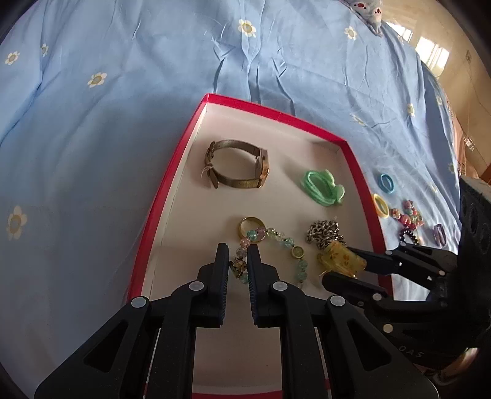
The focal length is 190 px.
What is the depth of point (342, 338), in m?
0.04
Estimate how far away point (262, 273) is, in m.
0.09
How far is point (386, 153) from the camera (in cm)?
30.2
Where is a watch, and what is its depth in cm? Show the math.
Pixel: (215, 176)
Edges: (205, 163), (268, 163)
Span in the image = 268 - 205 = 63 px
Physical span ~ 5.6 cm
Depth = focal length * physical span / span in the image = 190 * 5.6 / 63 = 16.9 cm
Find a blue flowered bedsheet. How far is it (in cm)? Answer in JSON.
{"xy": [104, 85], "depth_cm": 24.4}
